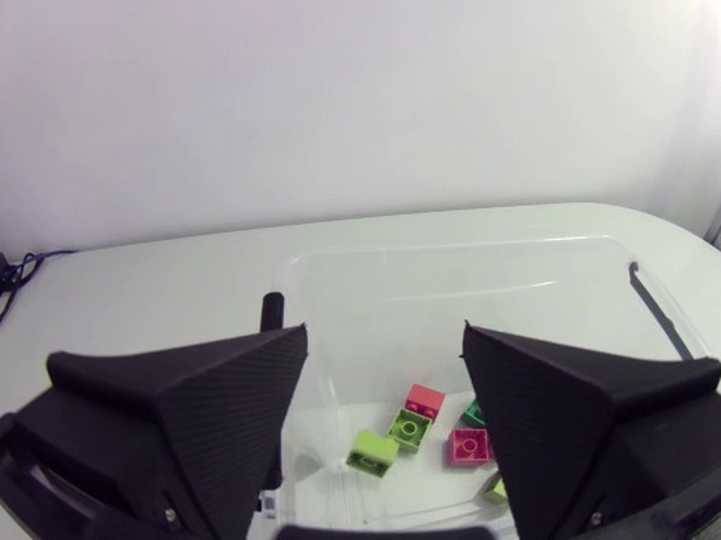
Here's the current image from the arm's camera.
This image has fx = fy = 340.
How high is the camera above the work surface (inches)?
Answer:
Approx. 12.5 inches.
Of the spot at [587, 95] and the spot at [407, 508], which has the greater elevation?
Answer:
The spot at [587, 95].
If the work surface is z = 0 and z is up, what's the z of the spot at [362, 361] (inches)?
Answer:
Approx. 3.0 inches.
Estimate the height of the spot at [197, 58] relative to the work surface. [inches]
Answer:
Approx. 10.9 inches.
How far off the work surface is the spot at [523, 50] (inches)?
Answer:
Approx. 11.4 inches.
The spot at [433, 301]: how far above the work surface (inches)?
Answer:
Approx. 5.3 inches.
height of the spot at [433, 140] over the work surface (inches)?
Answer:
Approx. 5.0 inches.
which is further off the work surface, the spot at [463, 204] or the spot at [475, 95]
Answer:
The spot at [475, 95].
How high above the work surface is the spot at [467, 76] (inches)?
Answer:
Approx. 9.2 inches.
